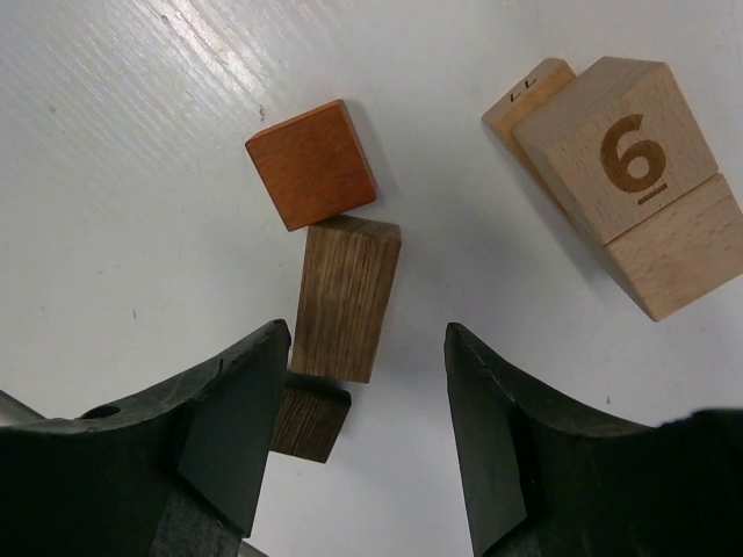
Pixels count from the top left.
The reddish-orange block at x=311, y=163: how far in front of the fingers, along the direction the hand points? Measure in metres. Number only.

0.028

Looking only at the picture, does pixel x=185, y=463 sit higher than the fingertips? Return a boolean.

false

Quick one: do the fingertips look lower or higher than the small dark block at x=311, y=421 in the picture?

higher

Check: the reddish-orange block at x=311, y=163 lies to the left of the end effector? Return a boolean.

true

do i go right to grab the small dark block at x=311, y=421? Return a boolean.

false

